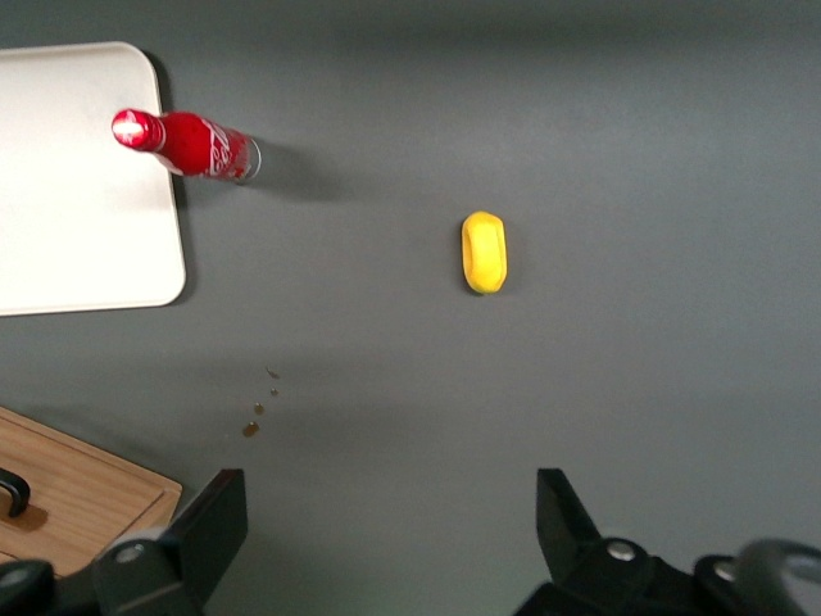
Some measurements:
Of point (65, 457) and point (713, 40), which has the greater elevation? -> Point (65, 457) is higher.
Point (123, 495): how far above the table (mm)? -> It's 59 mm up.
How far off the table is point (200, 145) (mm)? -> Its height is 123 mm.
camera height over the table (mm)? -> It's 532 mm up.
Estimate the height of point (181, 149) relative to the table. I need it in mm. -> Its height is 142 mm.
